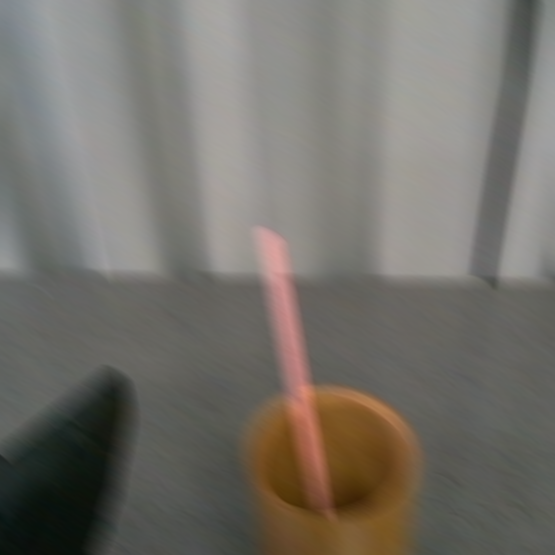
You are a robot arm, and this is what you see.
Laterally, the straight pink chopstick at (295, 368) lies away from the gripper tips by 0.015 meters to the left.
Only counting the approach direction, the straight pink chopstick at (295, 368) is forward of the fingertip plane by 0.160 meters.
